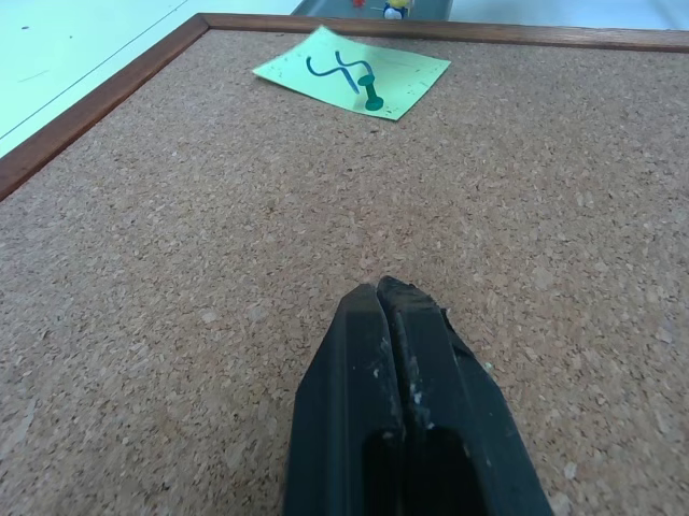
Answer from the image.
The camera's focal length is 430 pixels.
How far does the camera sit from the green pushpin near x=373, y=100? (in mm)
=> It's 170 millimetres away.
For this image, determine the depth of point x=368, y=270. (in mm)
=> Its depth is about 115 millimetres.
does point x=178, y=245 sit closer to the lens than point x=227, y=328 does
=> Nope
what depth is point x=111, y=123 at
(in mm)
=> It's 176 millimetres away.
